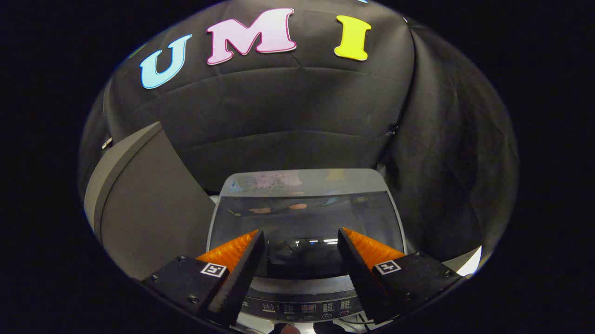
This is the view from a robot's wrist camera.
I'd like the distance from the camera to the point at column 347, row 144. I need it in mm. 776 mm
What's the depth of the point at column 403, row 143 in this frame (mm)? 661 mm
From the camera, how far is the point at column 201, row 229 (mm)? 240 mm
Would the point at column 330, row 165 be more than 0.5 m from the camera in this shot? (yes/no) yes
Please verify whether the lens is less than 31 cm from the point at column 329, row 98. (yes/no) no
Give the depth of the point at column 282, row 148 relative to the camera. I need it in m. 0.762 m
